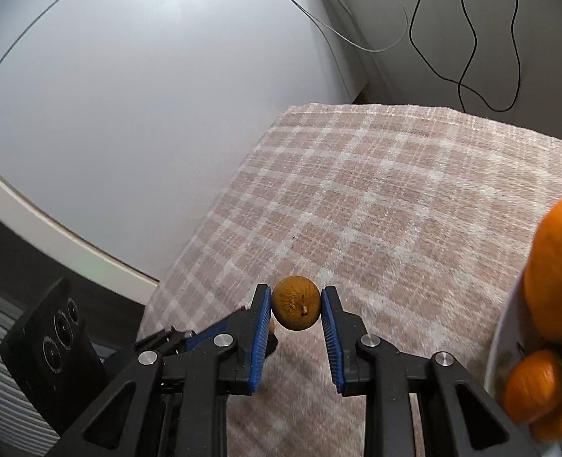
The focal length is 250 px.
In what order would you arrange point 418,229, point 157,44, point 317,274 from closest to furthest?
point 418,229 → point 317,274 → point 157,44

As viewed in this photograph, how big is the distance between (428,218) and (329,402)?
0.487 ft

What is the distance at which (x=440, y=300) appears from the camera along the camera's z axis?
13.1cm

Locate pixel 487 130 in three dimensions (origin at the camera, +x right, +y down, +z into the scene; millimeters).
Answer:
(192, -94, 160)

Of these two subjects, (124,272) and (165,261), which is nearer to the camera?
(124,272)

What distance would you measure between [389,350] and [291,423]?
4.74 inches

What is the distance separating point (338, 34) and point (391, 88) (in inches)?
7.04

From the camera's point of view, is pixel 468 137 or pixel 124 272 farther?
pixel 124 272

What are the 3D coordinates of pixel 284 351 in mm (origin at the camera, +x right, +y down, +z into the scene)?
(2, 92, 172)

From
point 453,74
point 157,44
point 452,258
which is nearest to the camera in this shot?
point 452,258

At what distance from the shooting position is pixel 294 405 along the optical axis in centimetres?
14.3

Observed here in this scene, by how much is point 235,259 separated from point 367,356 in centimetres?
19.7

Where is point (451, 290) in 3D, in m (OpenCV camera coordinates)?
(0.109, 0.040, 0.129)

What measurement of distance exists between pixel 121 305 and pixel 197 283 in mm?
152

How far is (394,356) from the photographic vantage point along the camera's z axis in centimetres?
6.6

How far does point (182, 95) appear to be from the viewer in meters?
0.279

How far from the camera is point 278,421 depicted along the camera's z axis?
0.461ft

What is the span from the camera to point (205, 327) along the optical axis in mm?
228

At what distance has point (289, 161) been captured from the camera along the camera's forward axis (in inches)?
11.30

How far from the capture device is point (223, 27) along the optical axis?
27.0 cm

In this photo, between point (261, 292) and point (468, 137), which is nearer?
point (261, 292)

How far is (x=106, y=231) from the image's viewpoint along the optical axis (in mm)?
265
